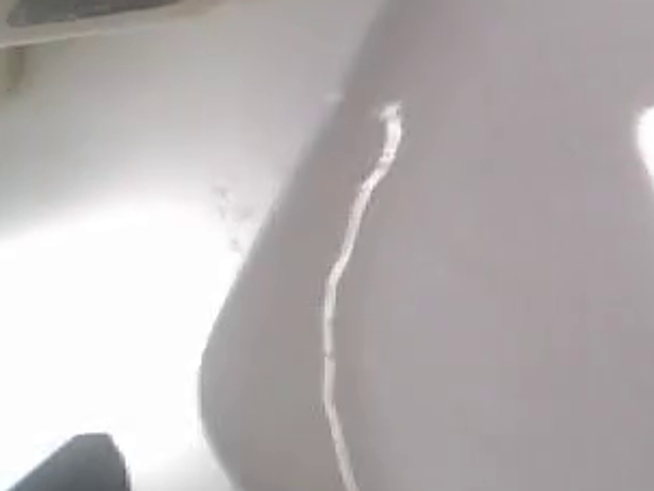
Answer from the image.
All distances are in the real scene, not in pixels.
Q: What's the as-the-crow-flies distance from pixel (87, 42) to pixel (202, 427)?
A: Best guess: 14 cm.
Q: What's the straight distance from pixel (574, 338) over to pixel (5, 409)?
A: Approximately 32 cm.
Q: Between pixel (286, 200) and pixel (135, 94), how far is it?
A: Looks like 9 cm.
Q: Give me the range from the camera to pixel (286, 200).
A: Around 31 cm.
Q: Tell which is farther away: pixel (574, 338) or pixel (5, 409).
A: Pixel (5, 409).
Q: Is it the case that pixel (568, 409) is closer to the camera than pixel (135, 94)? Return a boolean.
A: true
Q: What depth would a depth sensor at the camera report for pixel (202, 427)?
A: Estimated at 35 cm.
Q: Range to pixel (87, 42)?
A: I'd estimate 38 cm.
